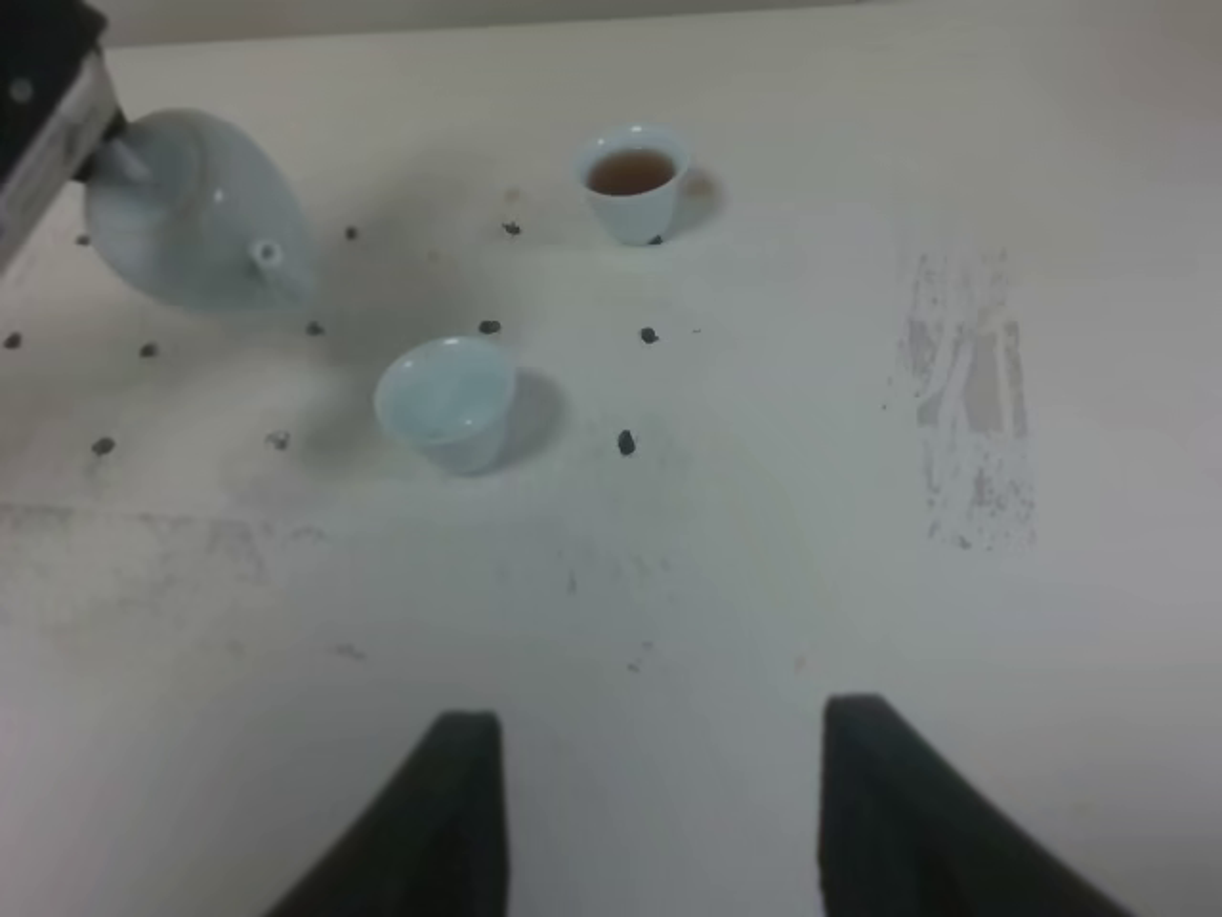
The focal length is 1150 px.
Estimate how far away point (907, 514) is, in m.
0.444
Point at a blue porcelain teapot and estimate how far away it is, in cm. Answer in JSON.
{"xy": [182, 220], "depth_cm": 41.2}
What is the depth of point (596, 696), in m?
0.412
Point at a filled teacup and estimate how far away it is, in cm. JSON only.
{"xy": [634, 174], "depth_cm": 56.6}
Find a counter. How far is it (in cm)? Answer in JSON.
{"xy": [802, 575], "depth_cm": 43.3}
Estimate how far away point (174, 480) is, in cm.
51.6
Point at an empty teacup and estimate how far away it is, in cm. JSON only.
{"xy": [443, 396], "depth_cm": 48.9}
